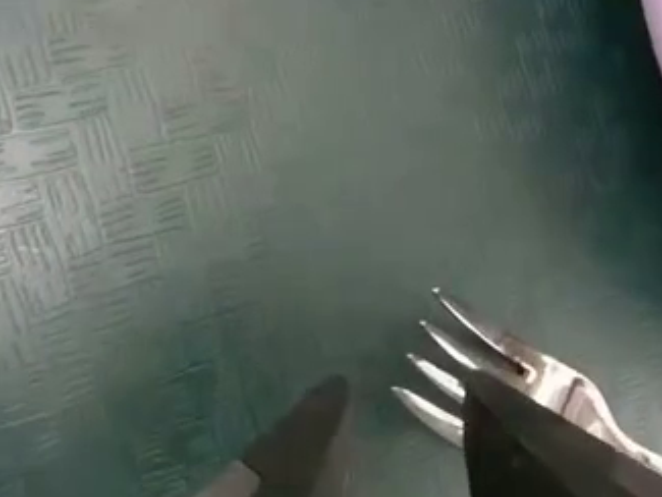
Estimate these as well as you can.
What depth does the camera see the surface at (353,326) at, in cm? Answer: The camera is 13.7 centimeters from the surface at (353,326).
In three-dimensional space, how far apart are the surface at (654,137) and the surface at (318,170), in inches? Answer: Just about 3.5 inches.
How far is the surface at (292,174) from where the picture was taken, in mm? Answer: About 136 millimeters.
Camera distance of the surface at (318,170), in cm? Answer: Close to 13.8 centimeters.
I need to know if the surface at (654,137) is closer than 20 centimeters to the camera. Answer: yes
